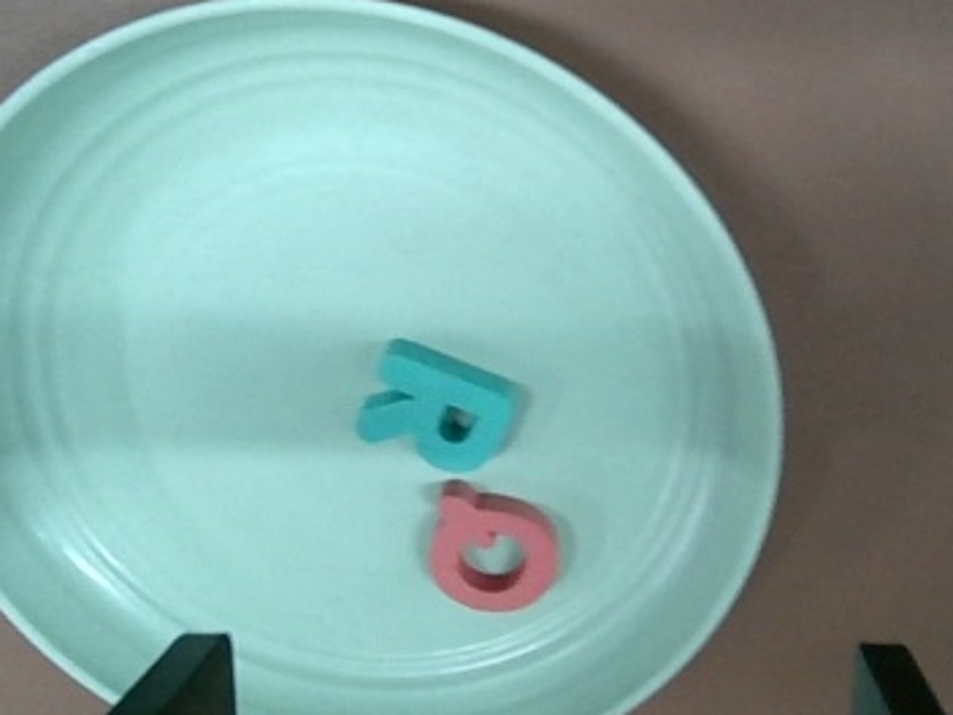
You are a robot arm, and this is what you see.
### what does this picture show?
a pale mint green plate on a brown surface, with a teal letter r and a pinkish red letter q lying on it.

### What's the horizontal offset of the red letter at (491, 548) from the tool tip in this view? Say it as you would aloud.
Two centimetres left.

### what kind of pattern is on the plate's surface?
faint concentric rings

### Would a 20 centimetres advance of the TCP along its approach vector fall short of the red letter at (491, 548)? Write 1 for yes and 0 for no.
0

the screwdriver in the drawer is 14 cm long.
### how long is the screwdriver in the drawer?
it's 14 cm long.

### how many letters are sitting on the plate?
there are two letters on it.

